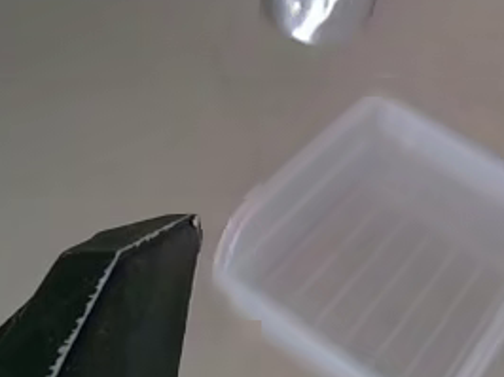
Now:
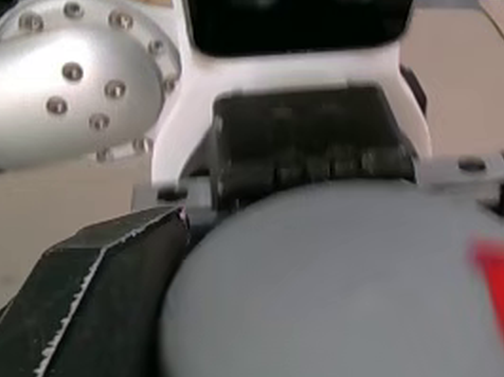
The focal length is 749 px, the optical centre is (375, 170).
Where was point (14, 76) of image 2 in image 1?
out of view
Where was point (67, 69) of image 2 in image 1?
out of view
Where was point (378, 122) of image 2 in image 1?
out of view
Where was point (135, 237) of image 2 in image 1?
on the gripper
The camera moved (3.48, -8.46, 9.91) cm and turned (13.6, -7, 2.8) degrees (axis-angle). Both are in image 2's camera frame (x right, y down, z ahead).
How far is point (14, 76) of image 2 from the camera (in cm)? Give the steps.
In image 1: out of view, so can't triangulate
Depth ≈ 20.2 cm
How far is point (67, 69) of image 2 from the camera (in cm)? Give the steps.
In image 1: out of view, so can't triangulate
Depth ≈ 20.4 cm
